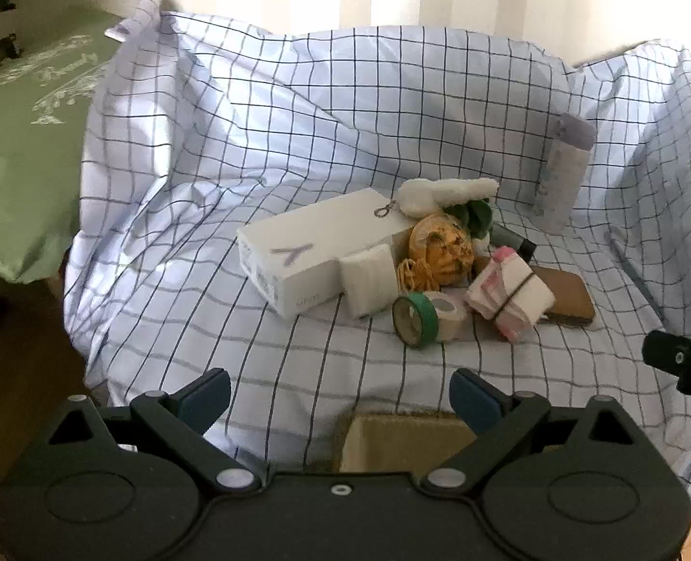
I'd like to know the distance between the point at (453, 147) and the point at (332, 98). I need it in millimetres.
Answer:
197
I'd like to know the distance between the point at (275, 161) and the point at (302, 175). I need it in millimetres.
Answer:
47
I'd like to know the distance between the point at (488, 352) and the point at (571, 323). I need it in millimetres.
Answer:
123
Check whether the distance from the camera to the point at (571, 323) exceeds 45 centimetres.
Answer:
no
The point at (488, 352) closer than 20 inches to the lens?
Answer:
yes
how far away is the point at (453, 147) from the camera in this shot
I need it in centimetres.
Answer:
51.0
